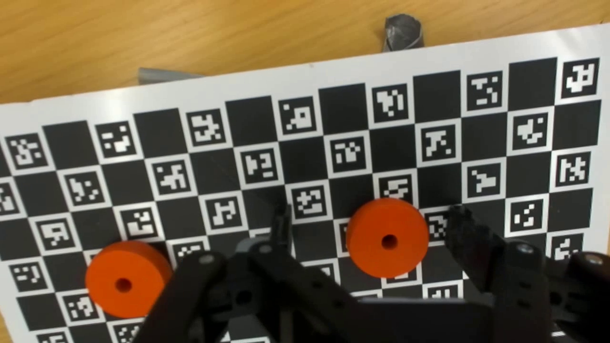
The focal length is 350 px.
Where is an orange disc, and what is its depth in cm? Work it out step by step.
Location: (386, 239)
Endpoints: (348, 251), (426, 223)
Apparent span = √((426 - 348)² + (251 - 223)²) = 83 px
Real span ≈ 3.6 cm
Distance from the camera = focal length · real span / apparent span = 350 · 3.6 / 83 = 15.2 cm
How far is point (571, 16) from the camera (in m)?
0.16
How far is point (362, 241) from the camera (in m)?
0.16
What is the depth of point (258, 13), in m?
0.16
